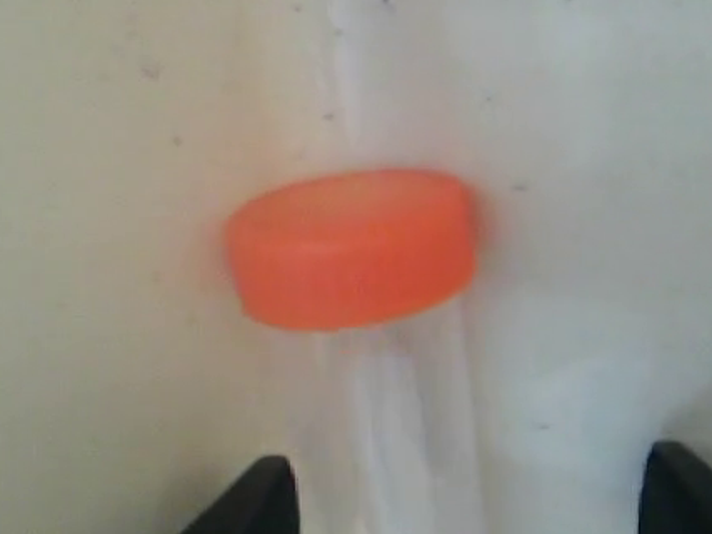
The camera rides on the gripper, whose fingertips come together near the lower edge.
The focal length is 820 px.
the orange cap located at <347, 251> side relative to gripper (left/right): Left
